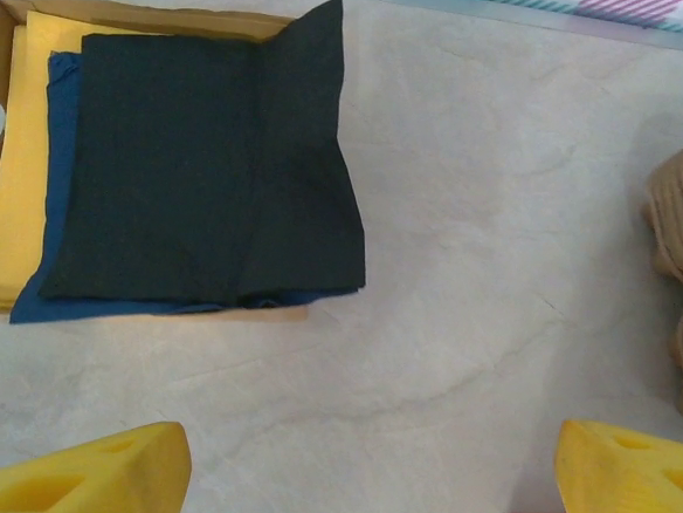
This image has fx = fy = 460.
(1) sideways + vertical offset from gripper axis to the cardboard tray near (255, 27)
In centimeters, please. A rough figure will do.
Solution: 8cm to the left; 9cm up.
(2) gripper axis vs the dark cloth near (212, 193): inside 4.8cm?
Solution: No.
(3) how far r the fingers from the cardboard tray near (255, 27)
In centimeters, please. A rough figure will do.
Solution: 32cm.
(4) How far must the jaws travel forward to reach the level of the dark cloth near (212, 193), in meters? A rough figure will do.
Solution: 0.22m.
